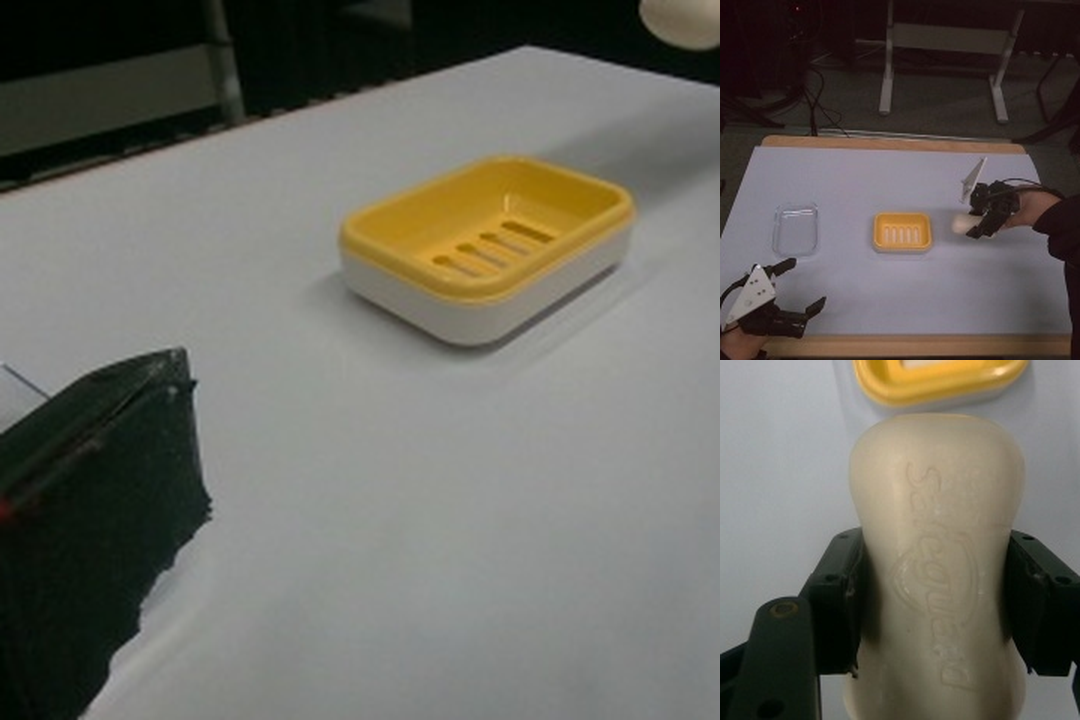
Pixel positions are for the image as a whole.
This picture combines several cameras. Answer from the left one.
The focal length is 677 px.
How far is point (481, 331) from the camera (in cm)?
27.5
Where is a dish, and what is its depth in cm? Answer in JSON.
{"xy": [487, 244], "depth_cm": 34.2}
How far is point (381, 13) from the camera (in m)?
1.54
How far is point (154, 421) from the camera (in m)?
0.08
